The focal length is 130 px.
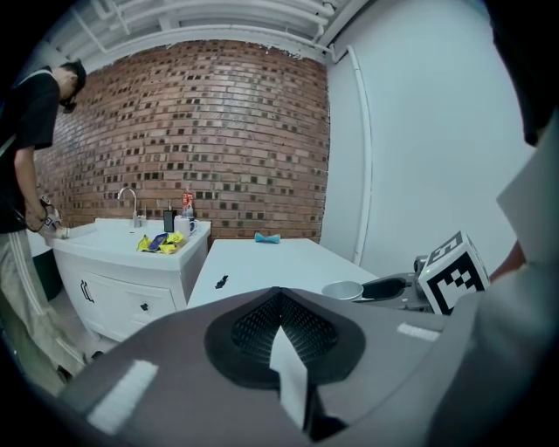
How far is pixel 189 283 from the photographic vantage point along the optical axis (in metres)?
0.433

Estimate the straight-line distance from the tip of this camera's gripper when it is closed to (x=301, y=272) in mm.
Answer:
353

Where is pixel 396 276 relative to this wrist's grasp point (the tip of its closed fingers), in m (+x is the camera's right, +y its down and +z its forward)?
(0.193, 0.038, 0.062)

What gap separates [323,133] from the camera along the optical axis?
0.917 metres

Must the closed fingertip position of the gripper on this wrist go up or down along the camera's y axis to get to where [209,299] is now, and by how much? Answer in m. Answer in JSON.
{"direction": "down", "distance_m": 0.126}

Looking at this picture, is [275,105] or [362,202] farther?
[275,105]

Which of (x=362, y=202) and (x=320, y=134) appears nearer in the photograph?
(x=362, y=202)

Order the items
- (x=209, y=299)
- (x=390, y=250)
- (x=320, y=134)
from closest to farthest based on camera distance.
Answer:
(x=209, y=299) → (x=390, y=250) → (x=320, y=134)

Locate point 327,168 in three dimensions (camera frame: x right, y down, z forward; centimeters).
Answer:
(38.2, -43.3, 97.7)

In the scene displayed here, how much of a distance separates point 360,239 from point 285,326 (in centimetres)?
72.0

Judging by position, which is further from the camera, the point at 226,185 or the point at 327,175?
the point at 327,175

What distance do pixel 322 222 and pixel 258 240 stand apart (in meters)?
0.588

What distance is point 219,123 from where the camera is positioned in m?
0.700

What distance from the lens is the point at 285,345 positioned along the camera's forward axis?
0.578ft

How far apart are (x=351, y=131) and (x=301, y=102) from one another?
47.2 centimetres

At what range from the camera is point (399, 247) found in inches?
18.58

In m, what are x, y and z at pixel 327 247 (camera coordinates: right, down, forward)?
(0.371, 0.192, 0.981)

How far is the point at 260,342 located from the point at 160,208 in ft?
3.265

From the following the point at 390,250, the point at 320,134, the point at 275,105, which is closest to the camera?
the point at 390,250

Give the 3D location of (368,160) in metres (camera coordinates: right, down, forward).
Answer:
(0.486, -0.344, 0.602)

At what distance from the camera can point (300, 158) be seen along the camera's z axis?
900 mm

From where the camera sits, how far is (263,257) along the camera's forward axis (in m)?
0.539

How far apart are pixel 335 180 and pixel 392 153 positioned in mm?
440

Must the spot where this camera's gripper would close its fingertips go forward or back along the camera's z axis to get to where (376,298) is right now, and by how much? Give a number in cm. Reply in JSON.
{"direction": "forward", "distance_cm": 7.6}

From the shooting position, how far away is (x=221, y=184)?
2.565ft

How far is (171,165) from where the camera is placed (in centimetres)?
66.2

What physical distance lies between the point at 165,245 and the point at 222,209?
18.31 inches
